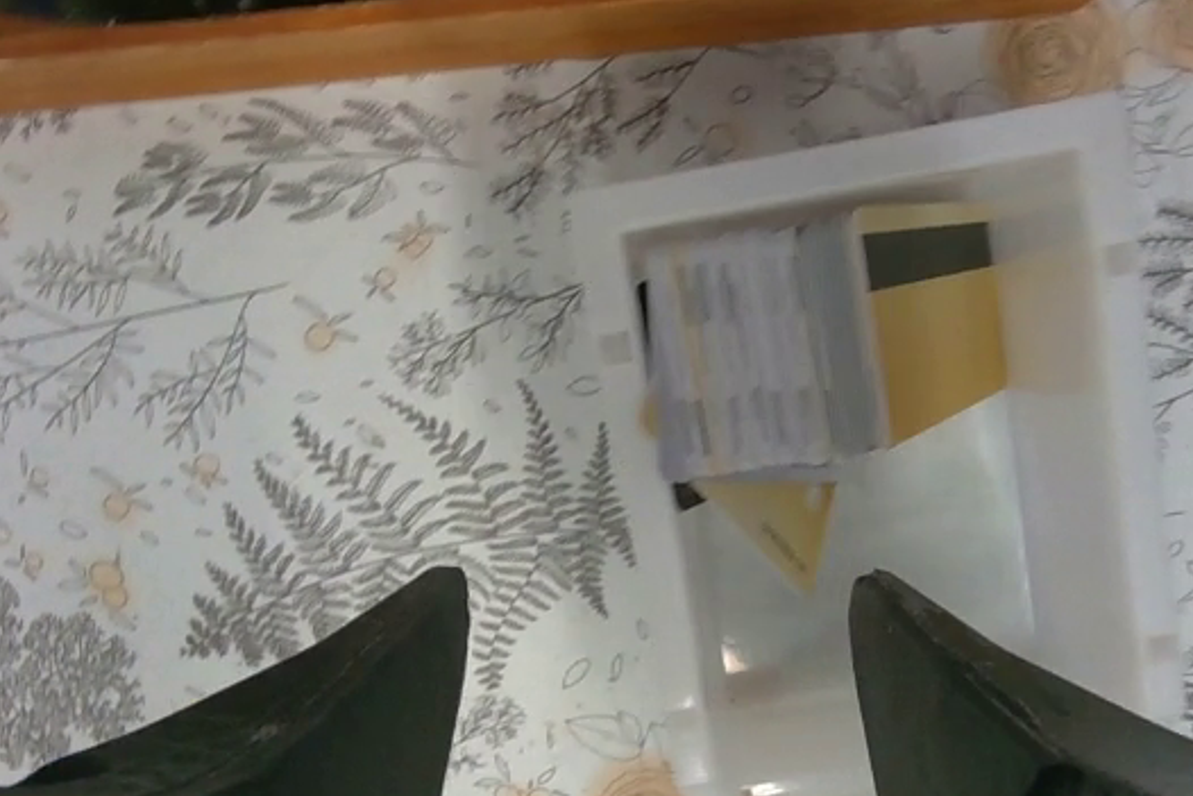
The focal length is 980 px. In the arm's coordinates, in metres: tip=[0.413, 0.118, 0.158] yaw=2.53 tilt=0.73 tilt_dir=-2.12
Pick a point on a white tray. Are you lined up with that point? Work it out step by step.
White tray: at (1003, 509)
Spot straight below the gripper: (678, 504)
Error right in the picture ≈ 0.095 m
Error up in the picture ≈ -0.015 m
Picture right, in the arm's axes = (cos(yaw), sin(yaw)) = (cos(2.53), sin(2.53)) = (-0.819, 0.574)
Picture up, in the arm's axes = (-sin(yaw), cos(yaw)) = (-0.574, -0.819)
Move = error right · picture right + error up · picture up = 0.095 · (-0.819, 0.574) + (-0.015) · (-0.574, -0.819) = (-0.069, 0.067) m
Target = tip + move = (0.413, 0.118) + (-0.069, 0.067) = (0.344, 0.185) m
Length of the move = √((-0.069)² + 0.067²) = 0.096 m
Lined up (within 0.02 m)? 0.096 ≥ 0.02, so no
